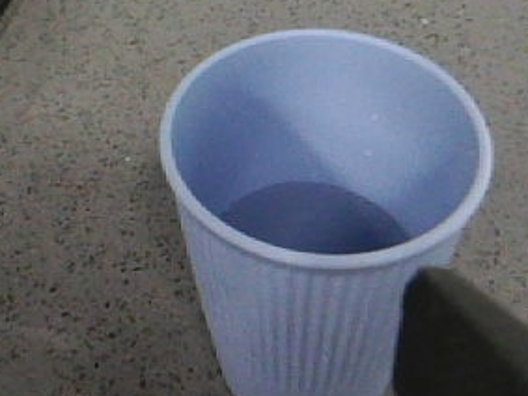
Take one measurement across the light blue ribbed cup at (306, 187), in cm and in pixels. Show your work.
True size ≈ 10.8 cm
Edges: (218, 361), (382, 40)
Apparent size = √((382 − 218)² + (361 − 40)²) = 360 px
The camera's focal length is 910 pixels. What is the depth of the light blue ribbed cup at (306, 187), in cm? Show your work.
Distance = focal length × true size ÷ apparent size = 910 × 10.8 ÷ 360 = 27.3 cm
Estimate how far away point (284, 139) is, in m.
0.28
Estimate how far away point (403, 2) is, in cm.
43.3
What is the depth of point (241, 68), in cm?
26.3
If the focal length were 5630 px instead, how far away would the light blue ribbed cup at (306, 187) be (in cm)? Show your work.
Distance = focal length × true size ÷ apparent size = 5630 × 10.8 ÷ 360 = 168.9 cm
